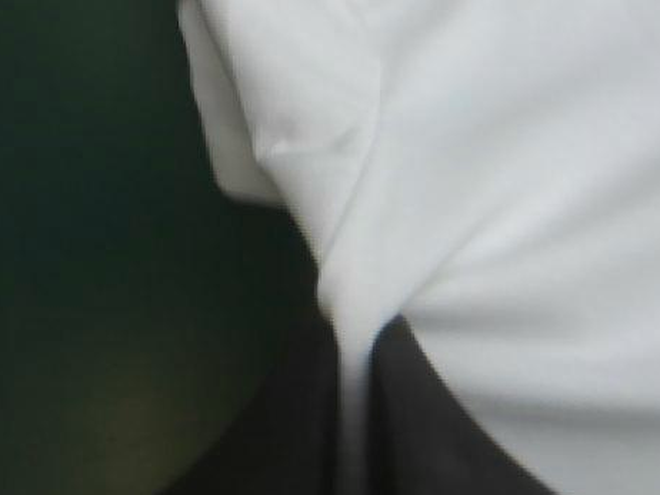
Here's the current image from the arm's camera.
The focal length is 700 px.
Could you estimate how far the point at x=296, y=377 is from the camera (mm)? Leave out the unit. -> 97
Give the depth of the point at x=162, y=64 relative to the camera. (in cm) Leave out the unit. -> 25.4
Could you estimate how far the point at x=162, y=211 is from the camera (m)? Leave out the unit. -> 0.252
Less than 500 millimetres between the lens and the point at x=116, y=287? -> yes
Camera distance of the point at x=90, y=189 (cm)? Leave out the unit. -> 25.6
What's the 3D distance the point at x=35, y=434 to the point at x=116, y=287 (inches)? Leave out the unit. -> 2.2
